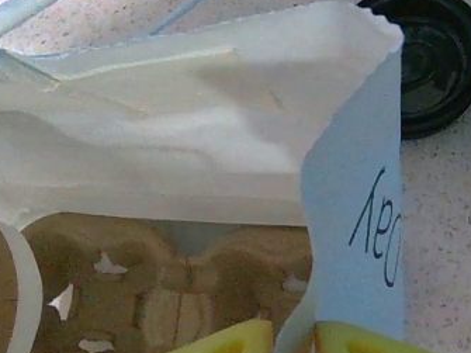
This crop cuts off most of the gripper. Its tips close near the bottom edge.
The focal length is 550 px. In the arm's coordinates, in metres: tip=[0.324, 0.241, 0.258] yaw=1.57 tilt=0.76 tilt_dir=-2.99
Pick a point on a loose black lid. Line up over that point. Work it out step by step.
Loose black lid: at (430, 54)
Going straight down, the gripper lands at: (292, 347)
Error right in the picture: about 0.054 m
Error up in the picture: about 0.152 m
Picture right, in the arm's axes = (cos(yaw), sin(yaw)) = (cos(1.57), sin(1.57)) = (0.001, 1.000)
Picture up, in the arm's axes = (-sin(yaw), cos(yaw)) = (-1.000, 0.001)
Move = error right * picture right + error up * picture up = 0.054 * (0.001, 1.000) + 0.152 * (-1.000, 0.001) = (-0.152, 0.054) m
Target = tip + move = (0.324, 0.241) + (-0.152, 0.054) = (0.172, 0.295) m
Distance to move = sqrt((-0.152)^2 + 0.054^2) = 0.161 m
Lined up already (within 0.02 m)? 0.161 >= 0.02, so no
